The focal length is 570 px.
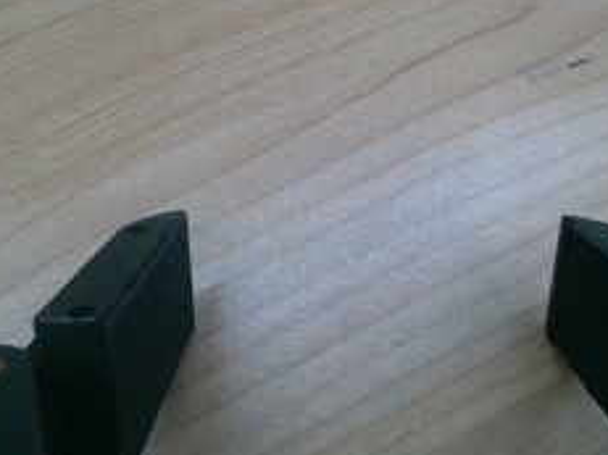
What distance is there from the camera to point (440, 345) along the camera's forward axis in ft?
0.347

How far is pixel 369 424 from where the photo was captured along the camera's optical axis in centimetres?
10.0

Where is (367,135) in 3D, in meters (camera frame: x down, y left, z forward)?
(-0.021, -0.014, 0.129)

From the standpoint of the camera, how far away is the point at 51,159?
5.01 inches

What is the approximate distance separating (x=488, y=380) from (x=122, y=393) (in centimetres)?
6.5

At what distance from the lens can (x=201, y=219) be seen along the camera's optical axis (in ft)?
0.392

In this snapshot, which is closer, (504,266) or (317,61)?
(504,266)

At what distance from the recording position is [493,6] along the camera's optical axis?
149 mm

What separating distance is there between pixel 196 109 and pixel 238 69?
0.015 m

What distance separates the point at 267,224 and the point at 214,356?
0.029m

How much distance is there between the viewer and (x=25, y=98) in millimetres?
136

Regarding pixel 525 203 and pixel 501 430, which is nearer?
pixel 501 430

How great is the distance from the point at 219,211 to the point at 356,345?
0.040 metres

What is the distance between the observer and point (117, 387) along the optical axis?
0.218 ft

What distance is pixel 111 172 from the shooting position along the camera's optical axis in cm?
12.5

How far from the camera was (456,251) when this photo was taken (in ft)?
0.378

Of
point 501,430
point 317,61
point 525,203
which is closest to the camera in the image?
point 501,430

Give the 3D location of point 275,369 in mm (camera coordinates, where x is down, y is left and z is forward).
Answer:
(26, 5, 105)

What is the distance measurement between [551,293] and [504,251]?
0.015 meters

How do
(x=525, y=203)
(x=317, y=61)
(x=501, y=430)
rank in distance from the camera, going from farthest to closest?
(x=317, y=61)
(x=525, y=203)
(x=501, y=430)

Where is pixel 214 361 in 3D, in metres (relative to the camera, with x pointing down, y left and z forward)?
(0.025, 0.016, 0.105)
